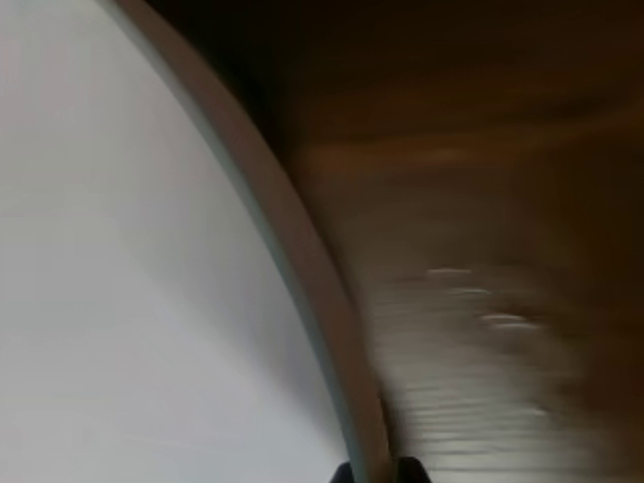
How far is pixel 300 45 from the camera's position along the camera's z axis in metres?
0.33

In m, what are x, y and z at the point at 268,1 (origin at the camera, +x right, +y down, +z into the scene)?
(-0.025, -0.117, 0.327)

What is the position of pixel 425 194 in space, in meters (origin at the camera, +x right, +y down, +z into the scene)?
(0.051, -0.023, 0.316)

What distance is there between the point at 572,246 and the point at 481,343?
2.55 inches

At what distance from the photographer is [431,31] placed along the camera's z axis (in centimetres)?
30.4

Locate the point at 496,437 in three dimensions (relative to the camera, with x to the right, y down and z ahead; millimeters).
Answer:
(90, 101, 325)

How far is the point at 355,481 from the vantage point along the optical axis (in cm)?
8.1

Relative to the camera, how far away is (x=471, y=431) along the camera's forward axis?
1.078 feet

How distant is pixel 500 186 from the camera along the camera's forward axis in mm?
304

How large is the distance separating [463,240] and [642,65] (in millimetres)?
110

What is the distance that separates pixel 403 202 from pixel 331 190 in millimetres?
38

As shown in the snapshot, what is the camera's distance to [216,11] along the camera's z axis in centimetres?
33.6

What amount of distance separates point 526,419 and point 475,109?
0.15m

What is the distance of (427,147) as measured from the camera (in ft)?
1.02

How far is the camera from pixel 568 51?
11.25 inches

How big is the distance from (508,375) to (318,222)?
0.12 metres

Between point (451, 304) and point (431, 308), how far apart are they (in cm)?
1.0

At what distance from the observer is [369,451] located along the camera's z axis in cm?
8.3
